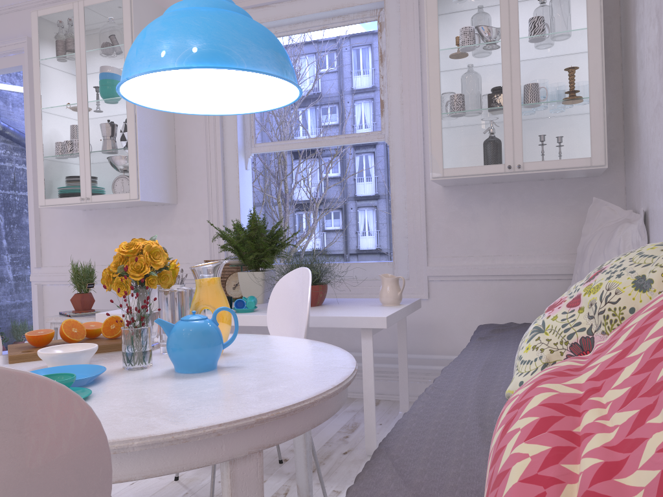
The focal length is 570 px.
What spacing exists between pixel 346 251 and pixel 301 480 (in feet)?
17.3

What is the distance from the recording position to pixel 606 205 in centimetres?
281

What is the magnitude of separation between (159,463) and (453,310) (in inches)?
99.6

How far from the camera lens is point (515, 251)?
3.17 meters

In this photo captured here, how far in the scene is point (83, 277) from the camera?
11.7 ft

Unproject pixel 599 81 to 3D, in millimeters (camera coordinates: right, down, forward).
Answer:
(1238, -772, 2650)

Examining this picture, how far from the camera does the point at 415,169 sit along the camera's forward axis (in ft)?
11.0

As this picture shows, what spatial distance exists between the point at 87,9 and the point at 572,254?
3287 mm

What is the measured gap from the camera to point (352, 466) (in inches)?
94.2

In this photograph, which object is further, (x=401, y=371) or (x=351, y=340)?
(x=351, y=340)

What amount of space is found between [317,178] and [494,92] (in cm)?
444

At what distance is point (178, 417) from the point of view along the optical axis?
1.04 metres

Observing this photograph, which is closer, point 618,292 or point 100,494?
point 100,494

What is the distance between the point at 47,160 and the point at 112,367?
2781 mm

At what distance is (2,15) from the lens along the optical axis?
14.5 ft

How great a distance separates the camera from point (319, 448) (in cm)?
261

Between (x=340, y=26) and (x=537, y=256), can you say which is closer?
(x=537, y=256)

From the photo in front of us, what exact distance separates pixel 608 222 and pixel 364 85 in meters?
1.66

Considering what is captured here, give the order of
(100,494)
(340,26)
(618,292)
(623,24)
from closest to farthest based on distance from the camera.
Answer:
(100,494)
(618,292)
(623,24)
(340,26)

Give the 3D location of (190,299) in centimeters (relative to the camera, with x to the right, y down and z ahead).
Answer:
(-42, 15, 171)

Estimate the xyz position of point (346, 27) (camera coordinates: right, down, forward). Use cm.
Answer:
(10, -140, 363)

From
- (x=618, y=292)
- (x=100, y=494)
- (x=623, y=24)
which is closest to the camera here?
(x=100, y=494)

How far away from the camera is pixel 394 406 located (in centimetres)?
323
